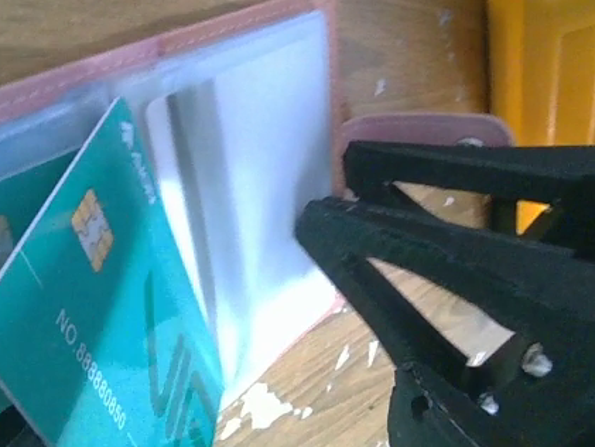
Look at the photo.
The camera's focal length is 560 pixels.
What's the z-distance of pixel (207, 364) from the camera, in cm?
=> 13.2 cm from the camera.
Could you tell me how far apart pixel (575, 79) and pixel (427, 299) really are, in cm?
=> Roughly 11.3 cm.
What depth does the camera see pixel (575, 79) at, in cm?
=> 20.9 cm from the camera.
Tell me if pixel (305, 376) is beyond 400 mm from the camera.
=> No.
